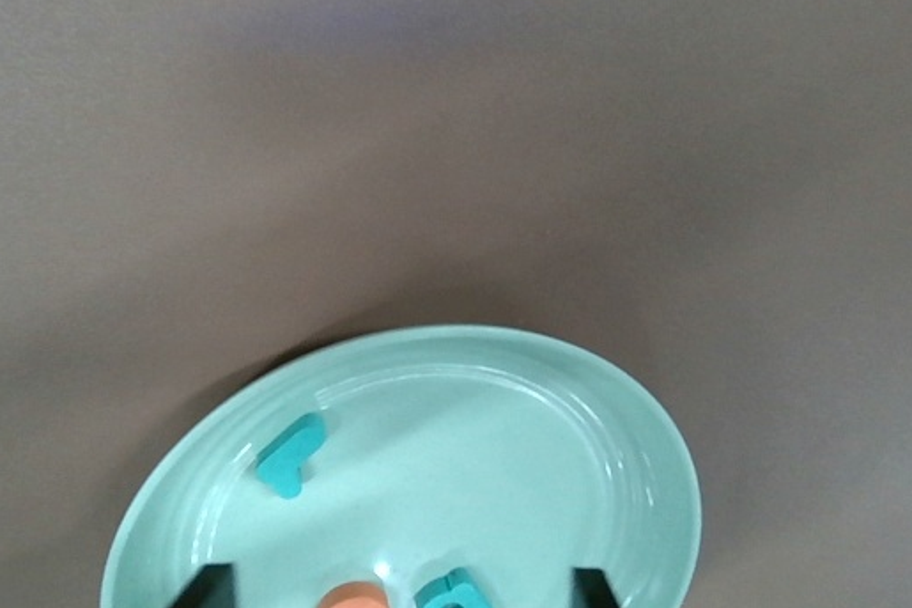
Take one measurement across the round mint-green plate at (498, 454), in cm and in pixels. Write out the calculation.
Real span ~ 19.2 cm
Edges: (114, 545), (696, 545)
Span in pixels = 696 - 114 = 582 px
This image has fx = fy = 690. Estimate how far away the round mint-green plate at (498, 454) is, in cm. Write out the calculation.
Distance from the camera = focal length * real span / span in pixels = 690 * 19.2 / 582 = 22.8 cm
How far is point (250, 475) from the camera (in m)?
0.21
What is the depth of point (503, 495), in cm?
24.3
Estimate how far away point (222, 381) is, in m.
0.21
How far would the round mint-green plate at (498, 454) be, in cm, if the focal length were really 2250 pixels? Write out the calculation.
Distance from the camera = focal length * real span / span in pixels = 2250 * 19.2 / 582 = 74.2 cm
